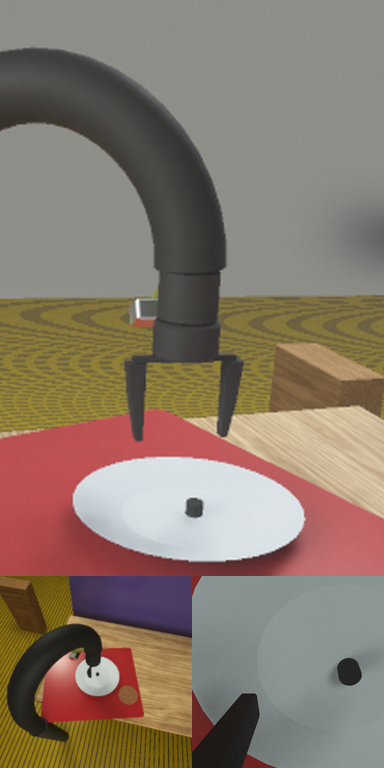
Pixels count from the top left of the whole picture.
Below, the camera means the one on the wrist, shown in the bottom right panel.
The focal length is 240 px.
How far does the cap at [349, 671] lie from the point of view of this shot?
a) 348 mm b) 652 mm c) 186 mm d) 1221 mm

c

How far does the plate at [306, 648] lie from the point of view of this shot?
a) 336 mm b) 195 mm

b

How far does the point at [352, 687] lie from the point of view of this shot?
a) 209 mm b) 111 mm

a

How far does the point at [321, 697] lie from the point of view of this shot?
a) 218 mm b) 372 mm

a

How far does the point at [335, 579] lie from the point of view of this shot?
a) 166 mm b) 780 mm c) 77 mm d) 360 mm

a

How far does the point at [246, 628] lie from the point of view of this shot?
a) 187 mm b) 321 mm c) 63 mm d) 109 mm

a

